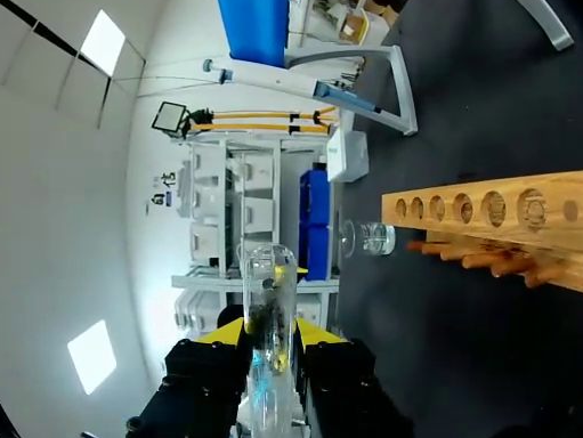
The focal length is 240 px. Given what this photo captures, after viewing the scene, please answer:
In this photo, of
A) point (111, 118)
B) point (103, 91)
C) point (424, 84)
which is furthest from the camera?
point (111, 118)

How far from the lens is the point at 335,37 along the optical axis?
2261 millimetres

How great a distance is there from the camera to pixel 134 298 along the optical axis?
228.0 cm

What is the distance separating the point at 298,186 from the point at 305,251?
63.8 cm

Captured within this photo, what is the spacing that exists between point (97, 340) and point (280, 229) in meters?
2.157

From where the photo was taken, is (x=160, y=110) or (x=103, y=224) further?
(x=103, y=224)

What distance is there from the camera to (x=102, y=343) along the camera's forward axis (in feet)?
5.062

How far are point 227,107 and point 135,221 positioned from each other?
1597 millimetres

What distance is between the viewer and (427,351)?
25.4 centimetres

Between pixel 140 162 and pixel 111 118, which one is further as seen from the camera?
pixel 140 162

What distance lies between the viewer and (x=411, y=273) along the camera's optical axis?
0.332 metres

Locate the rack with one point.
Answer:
(496, 212)

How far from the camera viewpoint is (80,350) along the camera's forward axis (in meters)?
1.209

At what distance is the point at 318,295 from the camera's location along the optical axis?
1.997 meters

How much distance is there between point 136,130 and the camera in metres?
2.216

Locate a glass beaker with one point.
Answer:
[374,238]

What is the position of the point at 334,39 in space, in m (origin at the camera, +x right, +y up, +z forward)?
(0.559, 2.135, 2.242)

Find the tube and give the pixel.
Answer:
[272, 310]

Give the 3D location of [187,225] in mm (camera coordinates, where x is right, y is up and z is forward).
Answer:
(-1055, -55, 2296)

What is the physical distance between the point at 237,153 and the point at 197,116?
533 mm
